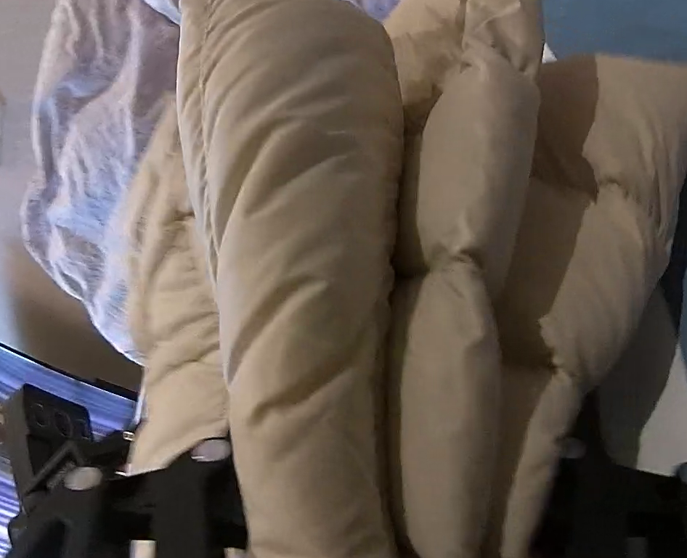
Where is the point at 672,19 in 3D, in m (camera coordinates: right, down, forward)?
(0.124, -0.099, 0.115)

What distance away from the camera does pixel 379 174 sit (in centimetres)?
8.0

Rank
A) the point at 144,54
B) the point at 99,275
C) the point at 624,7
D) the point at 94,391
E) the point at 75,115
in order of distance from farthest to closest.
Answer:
the point at 94,391, the point at 99,275, the point at 75,115, the point at 144,54, the point at 624,7

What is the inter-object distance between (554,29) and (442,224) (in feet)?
0.548

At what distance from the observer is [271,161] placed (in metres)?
0.075

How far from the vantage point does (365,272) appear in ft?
0.252

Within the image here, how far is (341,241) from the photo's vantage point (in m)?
0.075

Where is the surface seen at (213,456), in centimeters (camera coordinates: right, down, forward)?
(-2.7, 3.6, 8.3)

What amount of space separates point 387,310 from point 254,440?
33 millimetres

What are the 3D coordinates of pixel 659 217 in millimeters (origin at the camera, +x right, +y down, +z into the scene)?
(73, -14, 84)

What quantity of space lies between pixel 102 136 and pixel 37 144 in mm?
149

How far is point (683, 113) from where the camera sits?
0.081m

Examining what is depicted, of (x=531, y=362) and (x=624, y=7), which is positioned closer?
(x=531, y=362)

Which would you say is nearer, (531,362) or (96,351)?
(531,362)

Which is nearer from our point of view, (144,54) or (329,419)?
(329,419)

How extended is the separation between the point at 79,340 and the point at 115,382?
0.194 m

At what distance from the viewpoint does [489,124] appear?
0.243 feet

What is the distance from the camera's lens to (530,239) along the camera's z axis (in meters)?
0.086

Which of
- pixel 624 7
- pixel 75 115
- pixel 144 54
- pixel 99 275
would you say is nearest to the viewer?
pixel 624 7

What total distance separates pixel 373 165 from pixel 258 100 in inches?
0.96

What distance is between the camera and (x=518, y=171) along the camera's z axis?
76 millimetres

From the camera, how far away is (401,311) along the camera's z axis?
79 millimetres
